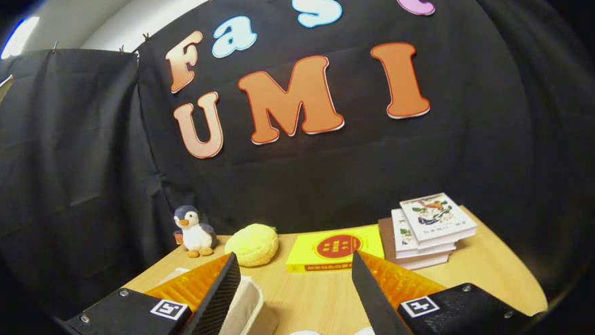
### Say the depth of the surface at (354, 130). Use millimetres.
Around 730 mm.

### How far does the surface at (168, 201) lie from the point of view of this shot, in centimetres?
Around 103.6 cm.

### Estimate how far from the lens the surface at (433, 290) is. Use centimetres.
Around 8.1 cm.

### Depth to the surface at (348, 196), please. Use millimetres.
Around 791 mm.

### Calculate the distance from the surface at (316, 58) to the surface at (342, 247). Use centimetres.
Around 70.7 cm.

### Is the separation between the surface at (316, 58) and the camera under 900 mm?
Yes.

